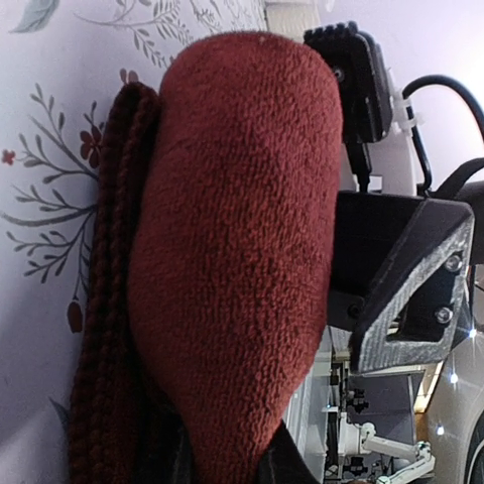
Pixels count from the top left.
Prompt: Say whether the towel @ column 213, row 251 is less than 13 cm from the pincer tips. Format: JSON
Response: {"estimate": true}

